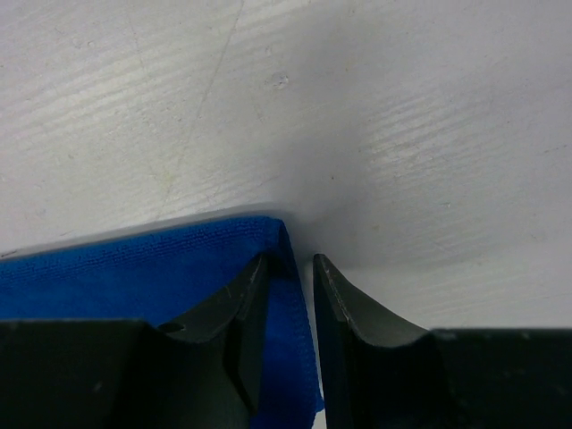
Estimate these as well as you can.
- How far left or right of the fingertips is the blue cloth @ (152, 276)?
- Left by 6.1cm
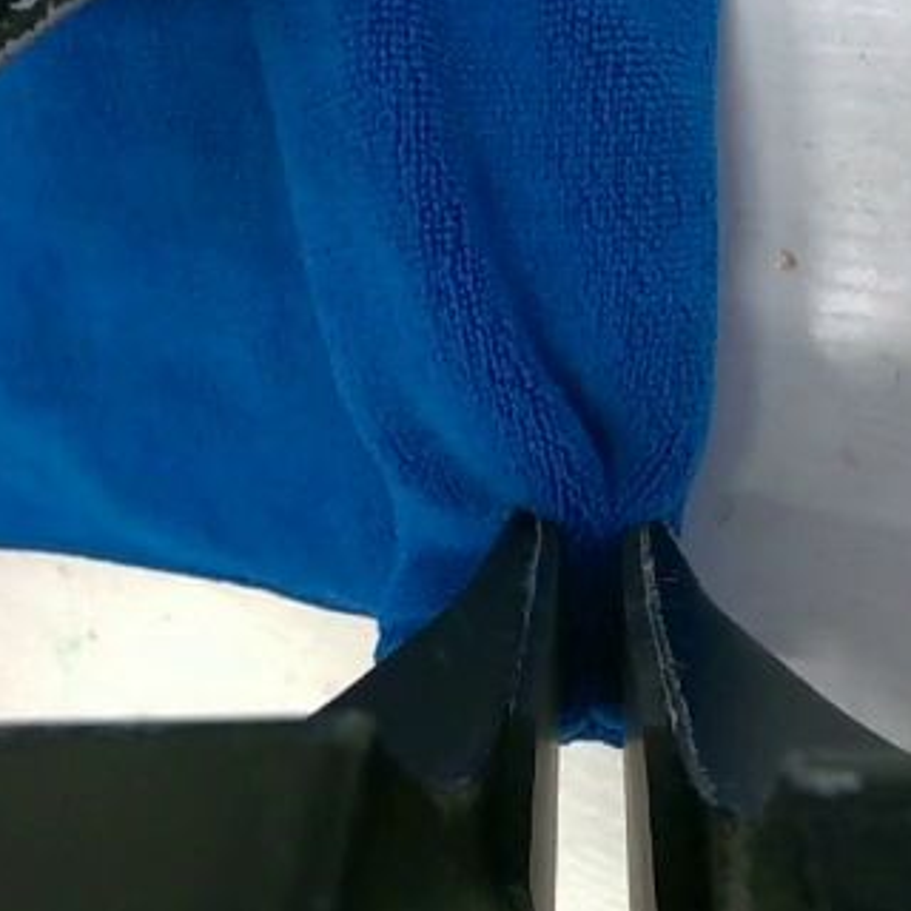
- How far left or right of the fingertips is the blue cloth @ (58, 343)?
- Left by 9.5cm
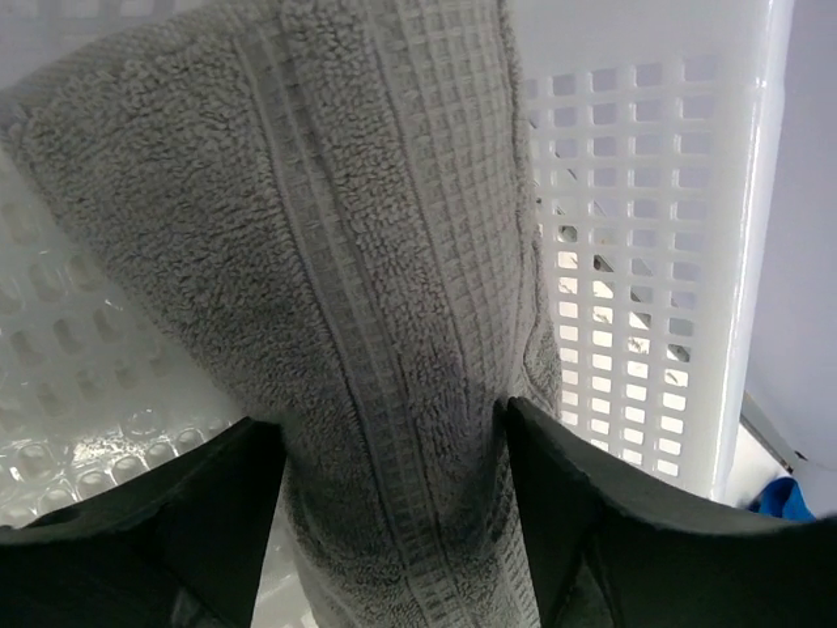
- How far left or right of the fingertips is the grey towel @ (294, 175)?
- Left by 1.3cm
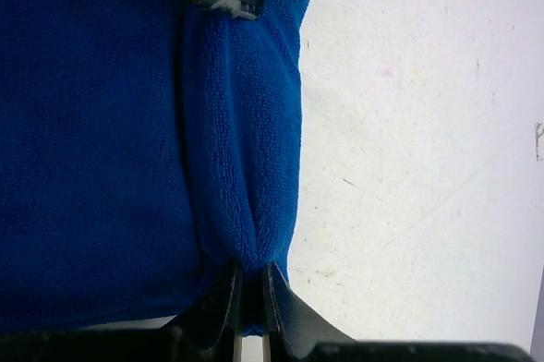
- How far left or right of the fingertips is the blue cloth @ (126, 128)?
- Left by 4.9cm
